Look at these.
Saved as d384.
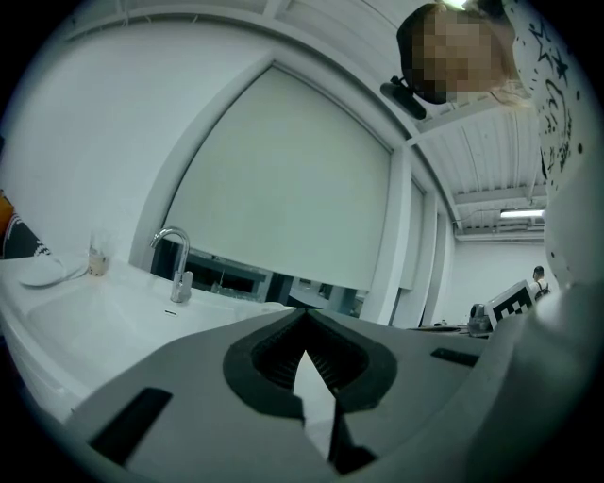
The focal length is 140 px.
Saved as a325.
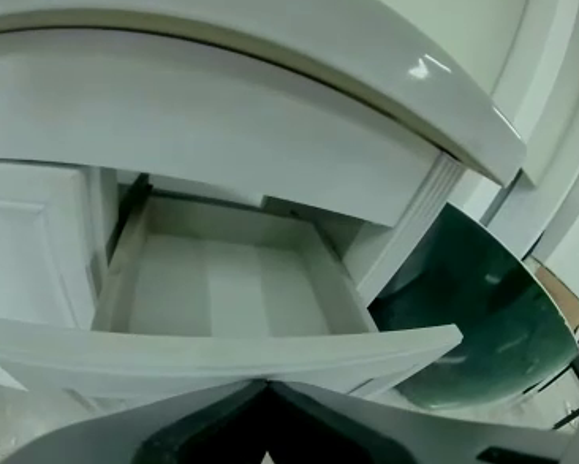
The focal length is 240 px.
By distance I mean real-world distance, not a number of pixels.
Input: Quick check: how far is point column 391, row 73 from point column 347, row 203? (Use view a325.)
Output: 10.9 centimetres
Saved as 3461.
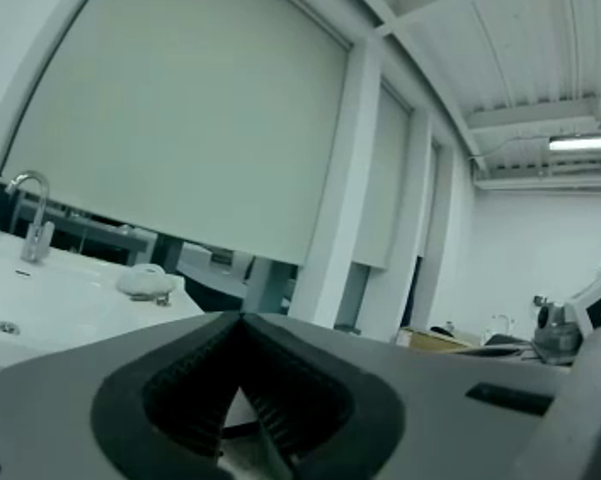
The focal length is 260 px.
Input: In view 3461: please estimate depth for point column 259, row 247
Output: 132.4 centimetres
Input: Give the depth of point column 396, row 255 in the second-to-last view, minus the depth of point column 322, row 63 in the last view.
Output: -116.3 centimetres
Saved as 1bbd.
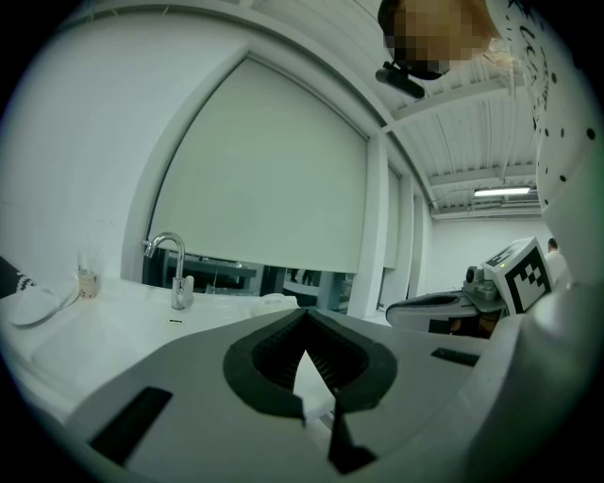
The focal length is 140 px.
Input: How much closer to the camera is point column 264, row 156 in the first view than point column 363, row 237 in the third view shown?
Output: 122.6 centimetres
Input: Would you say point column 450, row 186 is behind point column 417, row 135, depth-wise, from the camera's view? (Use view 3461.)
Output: yes
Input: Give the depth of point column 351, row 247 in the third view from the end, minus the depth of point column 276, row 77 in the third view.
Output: -91.1 centimetres
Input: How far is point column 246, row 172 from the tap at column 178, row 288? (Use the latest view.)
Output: 65.2 centimetres
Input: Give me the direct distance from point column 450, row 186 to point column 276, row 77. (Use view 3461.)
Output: 247.5 centimetres
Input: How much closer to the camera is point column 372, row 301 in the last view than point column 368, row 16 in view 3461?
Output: 25.0 centimetres
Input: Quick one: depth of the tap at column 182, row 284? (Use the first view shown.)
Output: 36.4 centimetres
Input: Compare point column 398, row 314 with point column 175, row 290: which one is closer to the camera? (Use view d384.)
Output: point column 175, row 290
